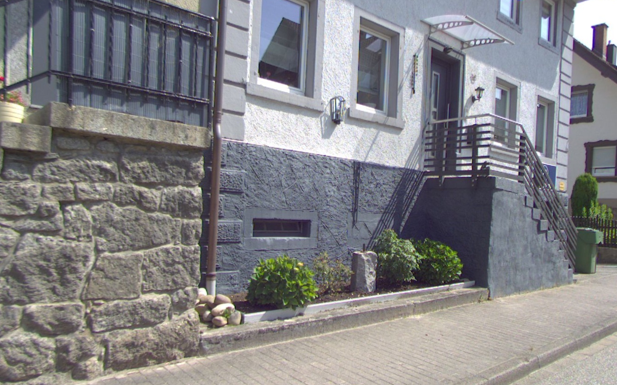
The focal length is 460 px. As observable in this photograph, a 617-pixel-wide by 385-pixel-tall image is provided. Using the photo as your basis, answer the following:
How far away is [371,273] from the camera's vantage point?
6.98 m

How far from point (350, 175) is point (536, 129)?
251 inches

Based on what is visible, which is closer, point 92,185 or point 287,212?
point 92,185

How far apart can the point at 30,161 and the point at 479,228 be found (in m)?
6.27

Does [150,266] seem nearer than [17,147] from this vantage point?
No

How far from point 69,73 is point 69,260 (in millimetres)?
1287

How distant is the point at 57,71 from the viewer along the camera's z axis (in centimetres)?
316

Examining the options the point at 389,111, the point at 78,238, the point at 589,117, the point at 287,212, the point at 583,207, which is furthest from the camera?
the point at 589,117

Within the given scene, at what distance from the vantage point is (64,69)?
326 cm

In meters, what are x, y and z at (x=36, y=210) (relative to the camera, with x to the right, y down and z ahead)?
(-1.92, 0.12, 3.21)

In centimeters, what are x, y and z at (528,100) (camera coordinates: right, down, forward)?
(502, -201, 1061)

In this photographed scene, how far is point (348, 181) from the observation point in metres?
6.84

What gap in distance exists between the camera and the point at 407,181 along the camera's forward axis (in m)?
7.69

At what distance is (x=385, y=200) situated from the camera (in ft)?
24.1

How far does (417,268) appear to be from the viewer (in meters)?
6.86

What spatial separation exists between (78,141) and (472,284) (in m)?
5.84

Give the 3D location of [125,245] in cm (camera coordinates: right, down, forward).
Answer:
(-145, 40, 360)

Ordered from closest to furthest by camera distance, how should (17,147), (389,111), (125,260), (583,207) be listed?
1. (17,147)
2. (125,260)
3. (389,111)
4. (583,207)

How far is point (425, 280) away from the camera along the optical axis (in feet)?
22.4

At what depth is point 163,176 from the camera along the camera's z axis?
12.5 feet

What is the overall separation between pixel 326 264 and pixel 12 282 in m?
3.58

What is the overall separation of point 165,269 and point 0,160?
144 cm

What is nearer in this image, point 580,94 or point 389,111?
point 389,111
